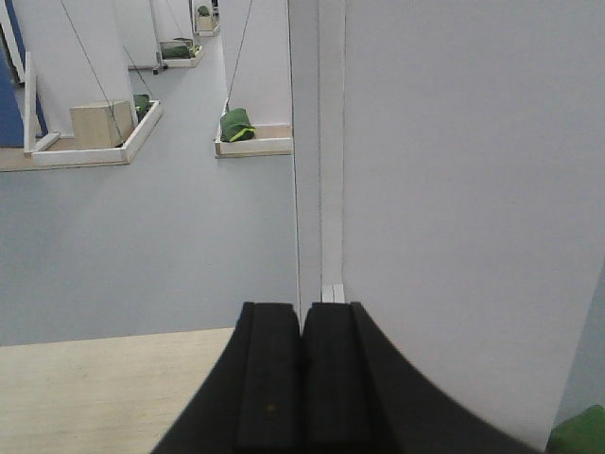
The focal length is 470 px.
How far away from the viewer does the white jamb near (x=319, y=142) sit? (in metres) 0.583 metres
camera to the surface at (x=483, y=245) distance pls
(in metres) 0.670 metres
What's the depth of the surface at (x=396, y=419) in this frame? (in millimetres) 70 millimetres
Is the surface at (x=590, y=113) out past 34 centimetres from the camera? yes
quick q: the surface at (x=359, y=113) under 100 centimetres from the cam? yes
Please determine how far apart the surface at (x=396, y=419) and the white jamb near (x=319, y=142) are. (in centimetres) 52.6 centimetres
